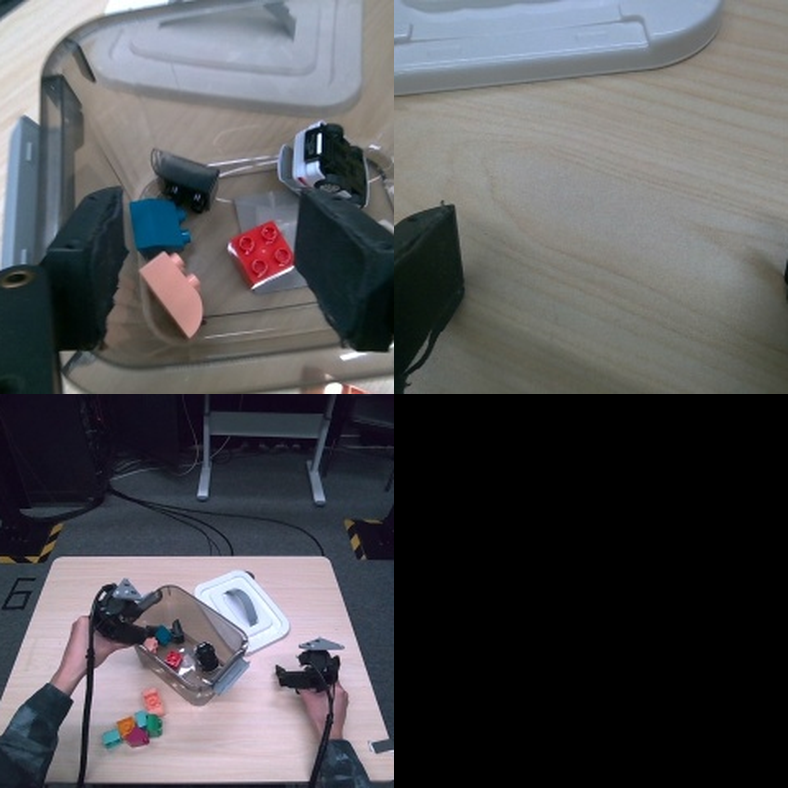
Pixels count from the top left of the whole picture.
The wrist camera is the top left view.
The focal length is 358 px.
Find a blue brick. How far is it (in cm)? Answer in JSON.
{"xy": [156, 226], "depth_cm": 22.6}
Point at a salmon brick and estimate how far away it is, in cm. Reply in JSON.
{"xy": [174, 291], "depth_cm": 20.4}
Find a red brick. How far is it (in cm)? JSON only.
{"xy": [260, 250], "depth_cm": 22.4}
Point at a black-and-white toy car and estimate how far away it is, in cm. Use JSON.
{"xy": [325, 161], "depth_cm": 21.1}
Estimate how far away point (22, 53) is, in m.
0.345
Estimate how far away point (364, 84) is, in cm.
30.2
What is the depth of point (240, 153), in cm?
28.2
